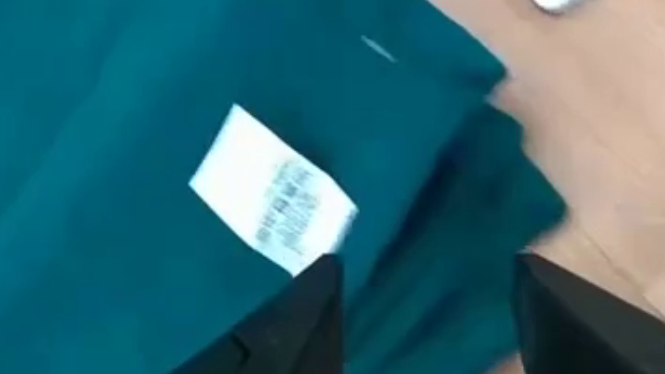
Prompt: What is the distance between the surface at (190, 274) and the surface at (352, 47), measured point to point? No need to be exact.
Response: approximately 77 millimeters

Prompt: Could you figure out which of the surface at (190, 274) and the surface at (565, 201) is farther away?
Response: the surface at (190, 274)

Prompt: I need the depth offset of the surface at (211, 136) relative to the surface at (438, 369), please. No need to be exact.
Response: approximately 39 millimeters

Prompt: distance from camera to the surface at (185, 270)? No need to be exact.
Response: approximately 174 millimeters

